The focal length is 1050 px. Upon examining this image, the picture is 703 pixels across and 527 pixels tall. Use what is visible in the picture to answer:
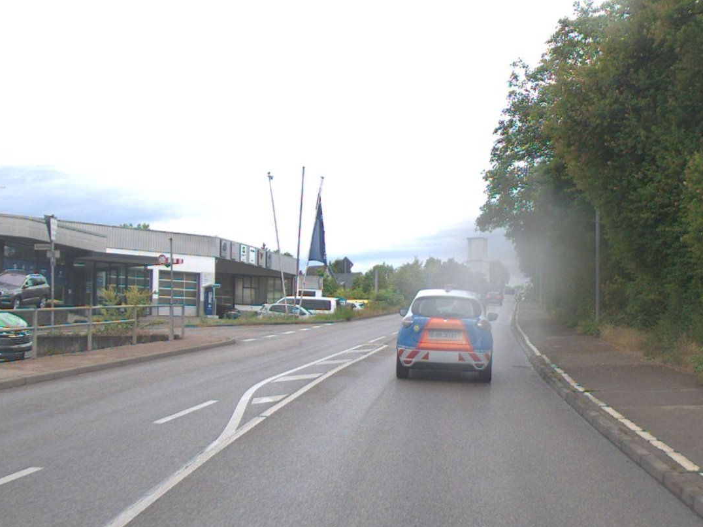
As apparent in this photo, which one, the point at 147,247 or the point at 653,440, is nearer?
the point at 653,440

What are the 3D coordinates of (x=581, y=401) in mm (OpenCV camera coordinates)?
(3178, 1823, 14392)

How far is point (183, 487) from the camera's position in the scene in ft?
27.1

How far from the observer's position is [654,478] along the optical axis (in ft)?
28.9

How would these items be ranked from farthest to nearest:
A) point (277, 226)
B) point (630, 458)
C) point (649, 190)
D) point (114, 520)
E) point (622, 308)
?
point (277, 226) > point (622, 308) > point (649, 190) > point (630, 458) > point (114, 520)

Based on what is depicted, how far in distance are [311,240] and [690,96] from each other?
3206 centimetres

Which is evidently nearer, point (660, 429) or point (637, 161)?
point (660, 429)

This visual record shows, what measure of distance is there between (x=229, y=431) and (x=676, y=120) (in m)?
13.4

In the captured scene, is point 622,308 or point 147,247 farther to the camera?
point 147,247

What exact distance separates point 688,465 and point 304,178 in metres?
41.9

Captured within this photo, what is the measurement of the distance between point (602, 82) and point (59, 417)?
14258mm

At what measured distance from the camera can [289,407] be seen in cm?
1381

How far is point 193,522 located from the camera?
23.1ft

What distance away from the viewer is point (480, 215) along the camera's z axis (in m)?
48.6

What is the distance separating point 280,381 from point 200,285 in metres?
59.7

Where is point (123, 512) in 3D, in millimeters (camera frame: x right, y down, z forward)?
(-1550, 1624, 7285)

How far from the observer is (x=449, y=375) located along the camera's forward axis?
1824cm

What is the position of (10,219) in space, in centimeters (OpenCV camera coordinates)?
(-1686, -206, 5377)

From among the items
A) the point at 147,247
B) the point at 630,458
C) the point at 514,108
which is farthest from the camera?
the point at 147,247

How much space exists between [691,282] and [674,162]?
7.96ft

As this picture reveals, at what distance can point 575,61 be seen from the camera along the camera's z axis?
22.3 metres

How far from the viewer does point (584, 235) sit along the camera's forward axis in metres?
41.0

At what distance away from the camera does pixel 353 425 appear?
1201 cm
